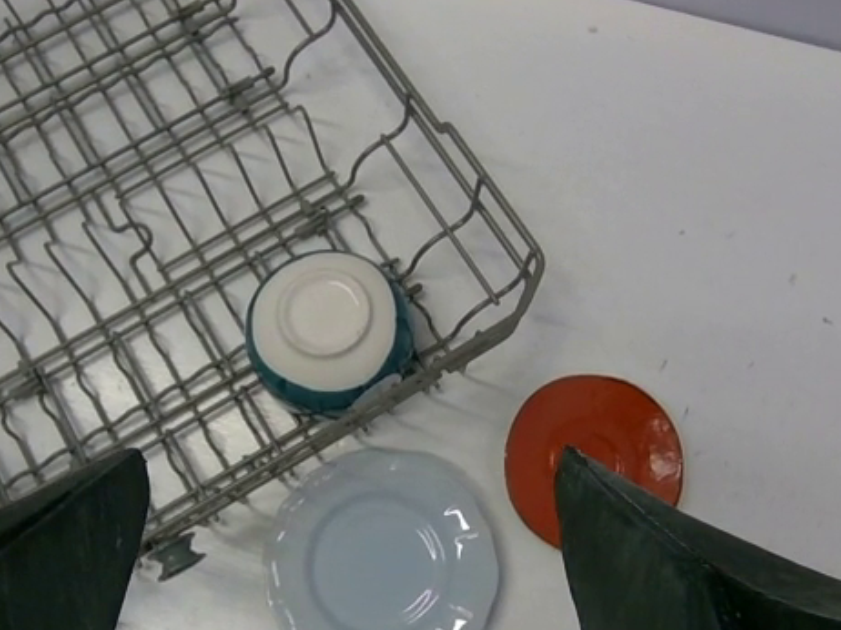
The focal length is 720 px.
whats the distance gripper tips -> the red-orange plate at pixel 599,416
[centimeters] The Euclidean distance from the gripper fingertips to the red-orange plate at pixel 599,416 is 37.2 centimeters.
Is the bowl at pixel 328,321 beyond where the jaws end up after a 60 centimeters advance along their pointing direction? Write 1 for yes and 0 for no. 0
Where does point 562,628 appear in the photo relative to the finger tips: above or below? In the photo, point 562,628 is below the finger tips.
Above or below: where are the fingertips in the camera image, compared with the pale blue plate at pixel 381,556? In the camera image, the fingertips are above the pale blue plate at pixel 381,556.
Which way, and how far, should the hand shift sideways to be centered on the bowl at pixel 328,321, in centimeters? Taken left-right from the claw, the bowl at pixel 328,321 is located 2.4 centimeters to the left.
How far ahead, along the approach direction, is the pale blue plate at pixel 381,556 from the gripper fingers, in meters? The fingertips would draw level with the pale blue plate at pixel 381,556 after a forward move of 0.131 meters.
